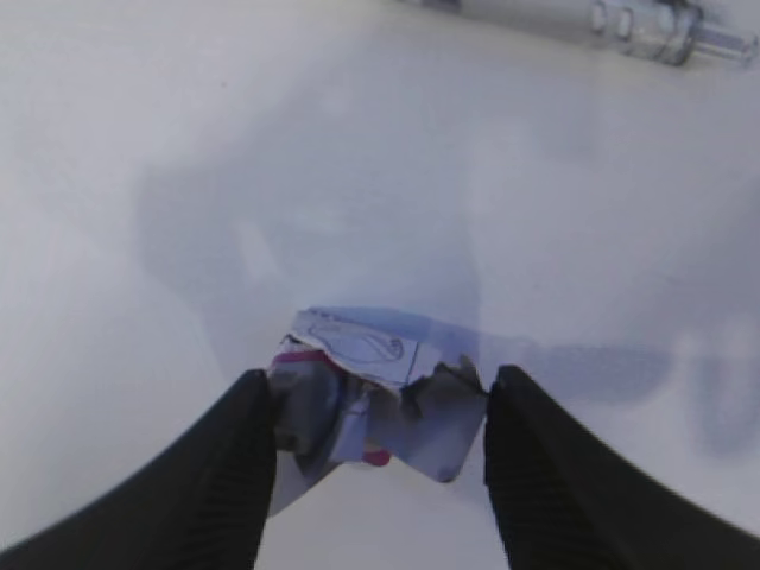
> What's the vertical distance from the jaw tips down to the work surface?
Approx. 1.6 centimeters
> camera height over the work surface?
Approx. 12.6 centimeters
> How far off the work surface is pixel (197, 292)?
Approx. 0.0 centimeters
